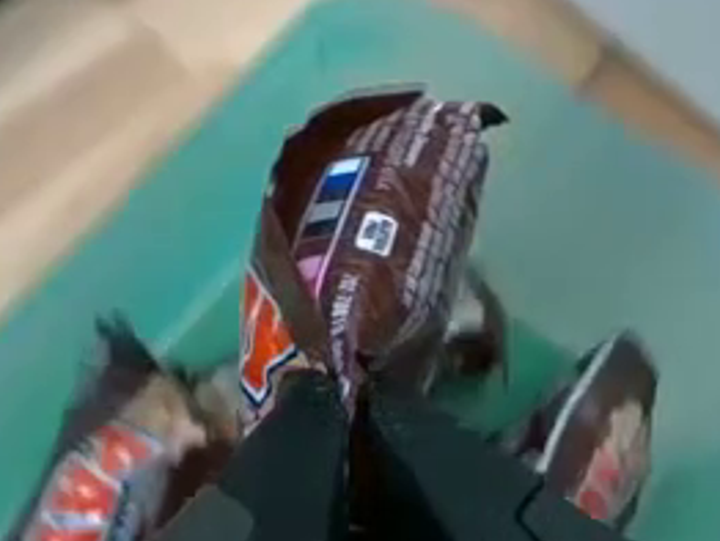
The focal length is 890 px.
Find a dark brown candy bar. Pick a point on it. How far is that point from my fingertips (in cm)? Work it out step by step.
Where the fingertips would meet: pixel (351, 408), depth ≈ 11.0 cm
Dark brown candy bar: pixel (380, 171), depth ≈ 12.2 cm
Ahead = object depth - fingertip depth = 12.2 - 11.0 = 1.2 cm
Right of the fingertips ≈ 0.5 cm
Down from the fingertips ≈ -3.0 cm
Distance = √(ahead² + right² + down²) = √(1.2² + 0.5² + (-3.0)²) = 3.3 cm
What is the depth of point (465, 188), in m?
0.126
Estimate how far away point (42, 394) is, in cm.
20.3
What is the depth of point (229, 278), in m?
0.221
